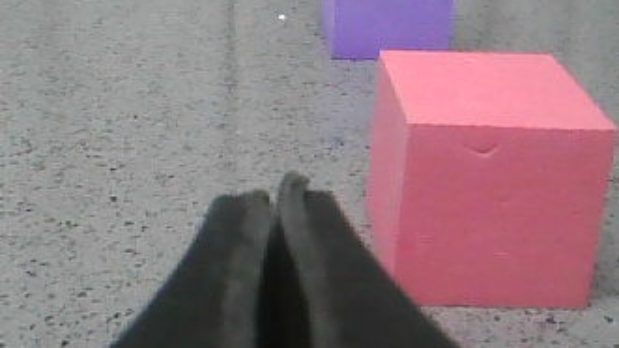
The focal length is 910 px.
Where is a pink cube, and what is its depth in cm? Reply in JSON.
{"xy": [490, 156], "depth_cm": 25.9}
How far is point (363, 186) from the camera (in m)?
0.344
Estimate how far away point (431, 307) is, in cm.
27.6
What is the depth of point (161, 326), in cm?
8.3
